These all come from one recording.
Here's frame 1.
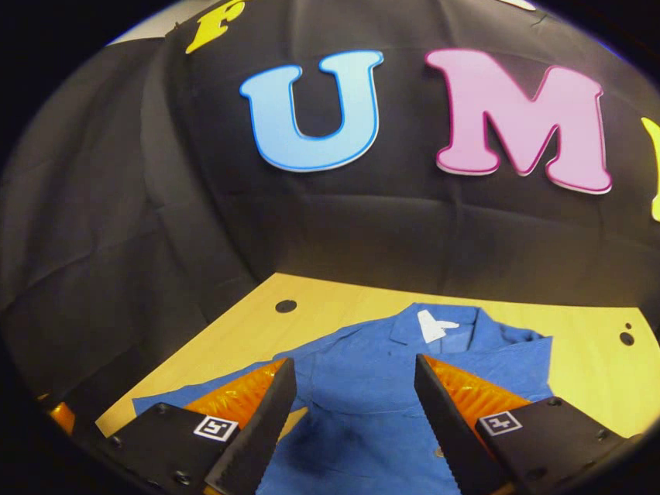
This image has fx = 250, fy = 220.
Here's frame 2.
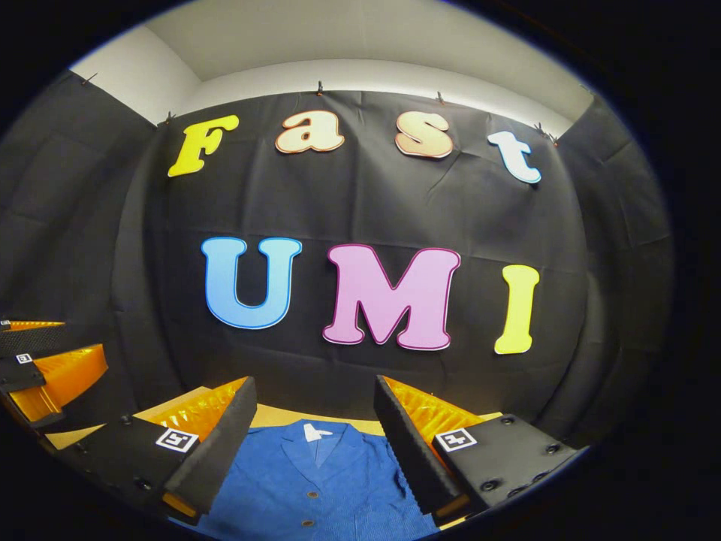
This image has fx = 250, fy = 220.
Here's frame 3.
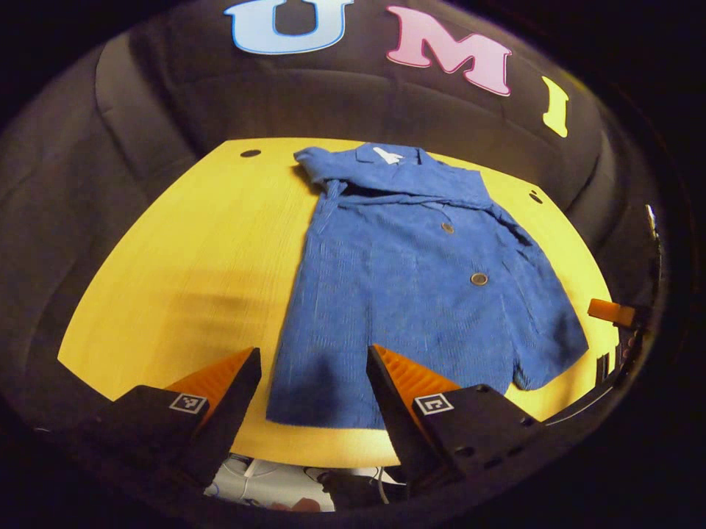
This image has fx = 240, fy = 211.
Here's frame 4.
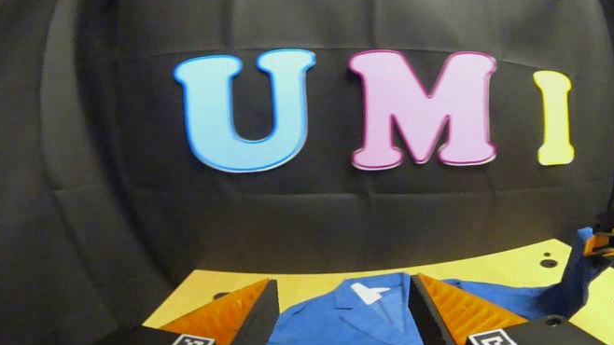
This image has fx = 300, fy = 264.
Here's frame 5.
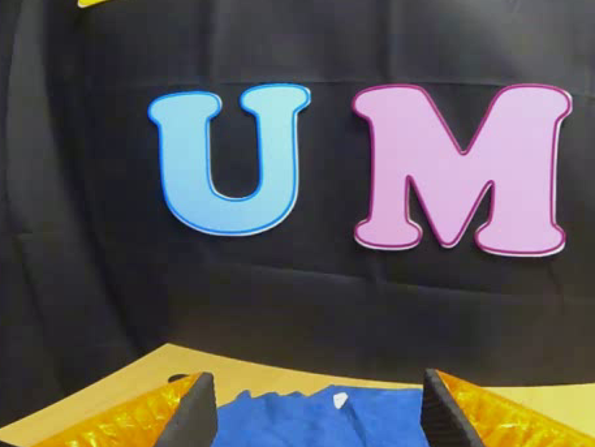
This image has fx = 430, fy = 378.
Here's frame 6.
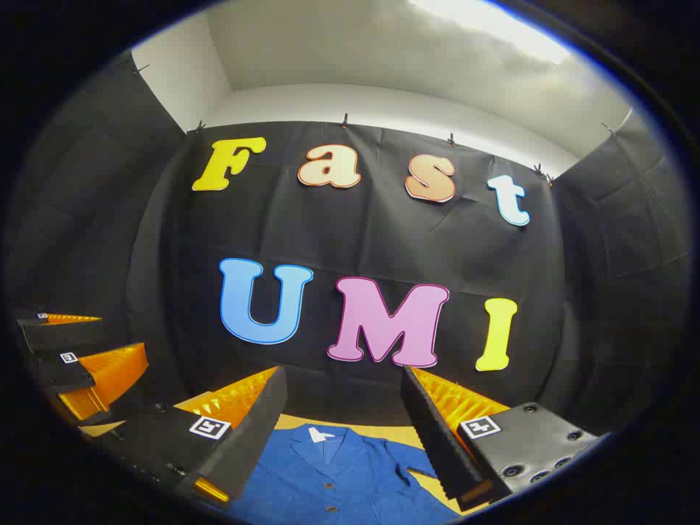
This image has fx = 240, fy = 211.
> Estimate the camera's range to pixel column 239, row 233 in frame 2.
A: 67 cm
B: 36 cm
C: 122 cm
A: 67 cm
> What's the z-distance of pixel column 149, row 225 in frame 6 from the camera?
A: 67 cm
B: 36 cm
A: 67 cm
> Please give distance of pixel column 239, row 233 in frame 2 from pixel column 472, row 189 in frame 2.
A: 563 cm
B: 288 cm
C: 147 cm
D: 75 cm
D: 75 cm
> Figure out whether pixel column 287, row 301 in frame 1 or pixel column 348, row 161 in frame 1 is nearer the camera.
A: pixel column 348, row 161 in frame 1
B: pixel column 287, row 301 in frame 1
A: pixel column 348, row 161 in frame 1
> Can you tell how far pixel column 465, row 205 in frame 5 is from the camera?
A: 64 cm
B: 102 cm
A: 64 cm
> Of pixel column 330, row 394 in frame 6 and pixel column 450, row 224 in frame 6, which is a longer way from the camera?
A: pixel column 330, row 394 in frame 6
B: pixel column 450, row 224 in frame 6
B: pixel column 450, row 224 in frame 6
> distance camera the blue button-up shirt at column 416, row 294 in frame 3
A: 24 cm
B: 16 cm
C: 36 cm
A: 24 cm
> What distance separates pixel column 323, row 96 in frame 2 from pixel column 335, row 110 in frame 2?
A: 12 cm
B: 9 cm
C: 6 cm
A: 12 cm
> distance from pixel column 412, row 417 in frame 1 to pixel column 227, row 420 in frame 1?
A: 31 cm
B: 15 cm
A: 31 cm
